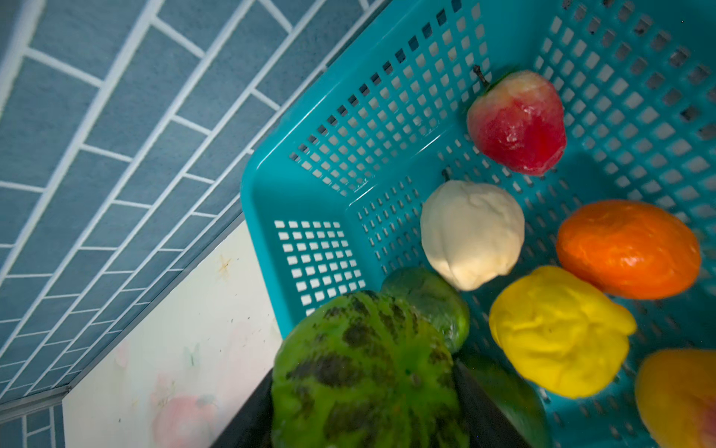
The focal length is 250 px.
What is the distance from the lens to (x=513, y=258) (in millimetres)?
158

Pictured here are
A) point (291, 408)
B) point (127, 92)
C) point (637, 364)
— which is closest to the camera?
point (291, 408)

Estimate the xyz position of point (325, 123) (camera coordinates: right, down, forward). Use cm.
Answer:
(-2.9, -7.9, 19.4)

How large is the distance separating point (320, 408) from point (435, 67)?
21.0cm

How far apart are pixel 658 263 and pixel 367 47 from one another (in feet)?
0.657

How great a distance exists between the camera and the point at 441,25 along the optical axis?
0.544ft

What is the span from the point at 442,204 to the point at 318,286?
4.46 inches

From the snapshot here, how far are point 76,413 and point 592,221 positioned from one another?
0.956 metres

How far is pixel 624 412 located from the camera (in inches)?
6.72

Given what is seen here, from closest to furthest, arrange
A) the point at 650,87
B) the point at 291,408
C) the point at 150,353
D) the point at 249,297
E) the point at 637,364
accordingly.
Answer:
the point at 291,408 < the point at 650,87 < the point at 637,364 < the point at 249,297 < the point at 150,353

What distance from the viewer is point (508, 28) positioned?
0.177 m

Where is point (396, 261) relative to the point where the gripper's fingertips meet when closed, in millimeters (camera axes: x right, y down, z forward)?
(34, -24, 157)

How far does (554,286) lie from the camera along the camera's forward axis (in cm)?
14.8

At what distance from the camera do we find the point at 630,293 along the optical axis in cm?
14.7

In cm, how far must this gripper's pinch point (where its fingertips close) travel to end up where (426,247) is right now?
11.1

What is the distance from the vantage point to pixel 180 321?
16.18 inches

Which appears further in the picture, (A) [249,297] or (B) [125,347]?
(B) [125,347]

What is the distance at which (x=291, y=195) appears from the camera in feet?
0.743

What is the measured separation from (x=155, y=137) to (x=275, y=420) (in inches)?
10.82

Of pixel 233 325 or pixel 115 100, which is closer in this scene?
pixel 115 100

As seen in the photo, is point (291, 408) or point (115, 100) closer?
point (291, 408)

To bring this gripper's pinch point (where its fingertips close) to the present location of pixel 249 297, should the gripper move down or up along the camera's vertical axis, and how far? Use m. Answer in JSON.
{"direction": "down", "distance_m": 0.032}

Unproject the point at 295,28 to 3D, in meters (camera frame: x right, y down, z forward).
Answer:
(-0.058, -0.163, 0.215)

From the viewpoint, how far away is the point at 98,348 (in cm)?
54.6

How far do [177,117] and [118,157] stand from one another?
6.7 cm

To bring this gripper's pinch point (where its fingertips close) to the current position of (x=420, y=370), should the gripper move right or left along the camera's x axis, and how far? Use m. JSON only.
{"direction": "right", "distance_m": 0.018}

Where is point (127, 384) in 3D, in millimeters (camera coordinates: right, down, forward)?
(-442, 264, 469)
